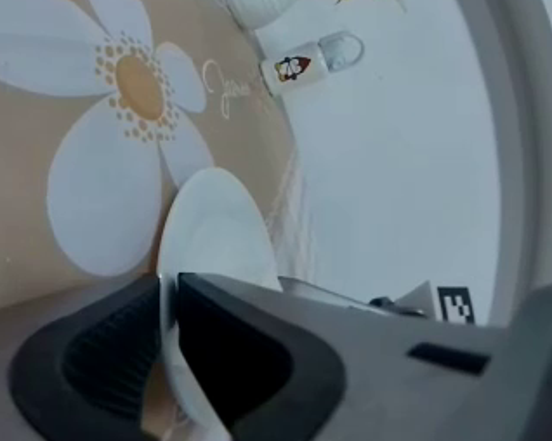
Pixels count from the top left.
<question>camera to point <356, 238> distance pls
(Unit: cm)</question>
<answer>85.0 centimetres</answer>
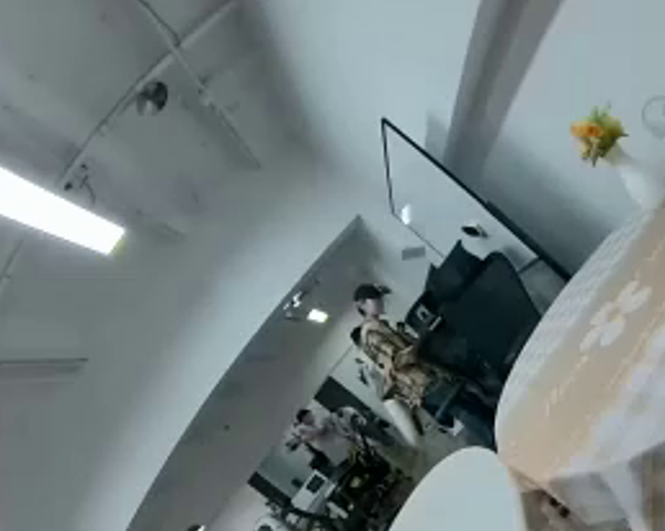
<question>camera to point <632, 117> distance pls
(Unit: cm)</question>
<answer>92.5 centimetres</answer>
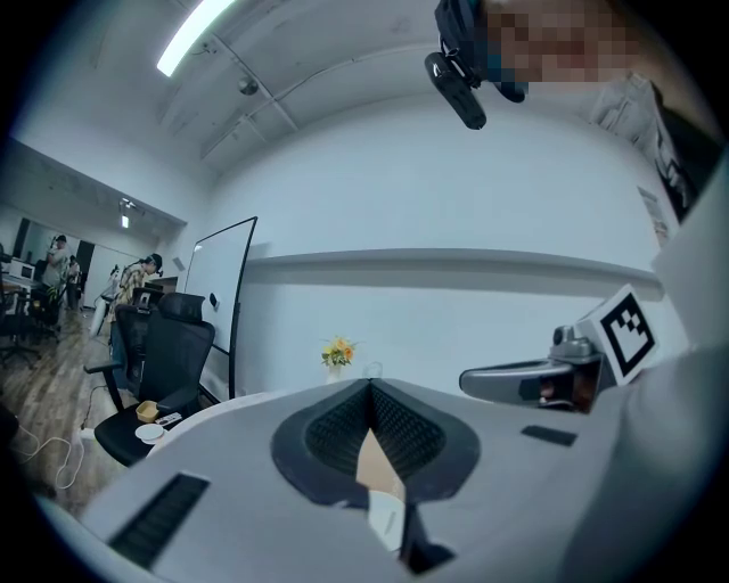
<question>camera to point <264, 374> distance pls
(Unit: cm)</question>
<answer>112.2 centimetres</answer>
